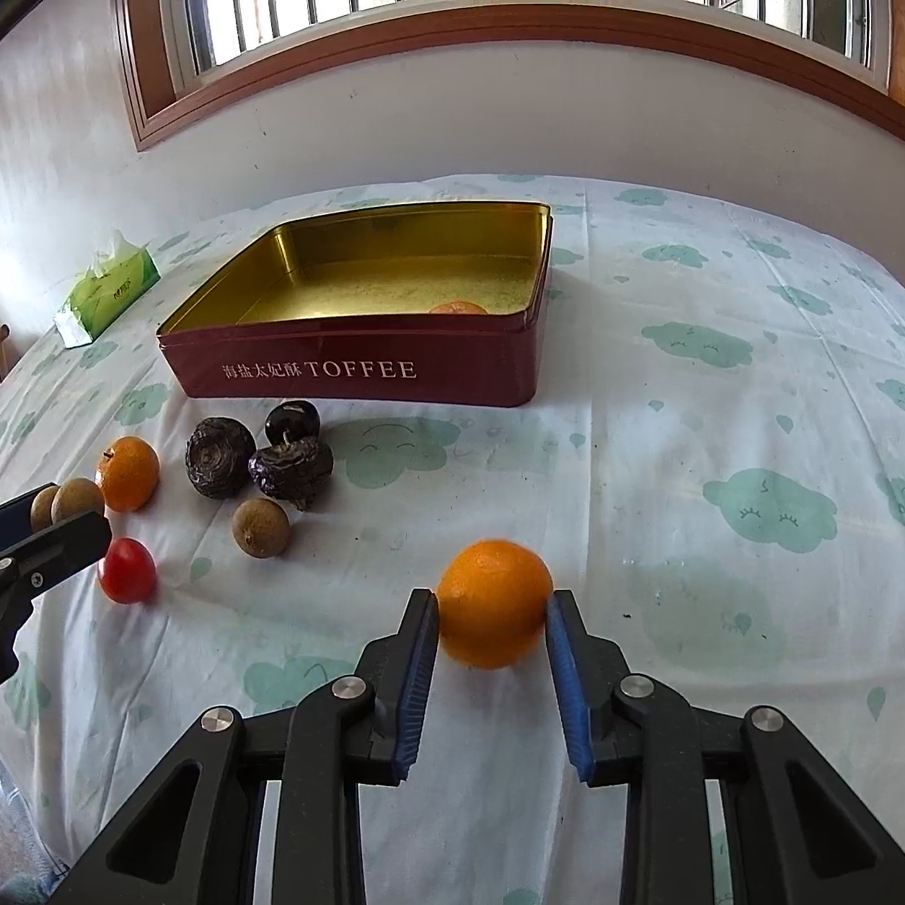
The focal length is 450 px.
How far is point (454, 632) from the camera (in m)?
0.110
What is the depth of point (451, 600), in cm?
10.9
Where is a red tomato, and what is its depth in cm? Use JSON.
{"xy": [126, 571], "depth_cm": 14.2}
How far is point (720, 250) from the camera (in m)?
0.339
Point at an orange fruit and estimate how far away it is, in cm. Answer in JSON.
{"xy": [495, 590], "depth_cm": 10.4}
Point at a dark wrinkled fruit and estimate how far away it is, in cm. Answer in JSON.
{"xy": [218, 451], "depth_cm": 17.9}
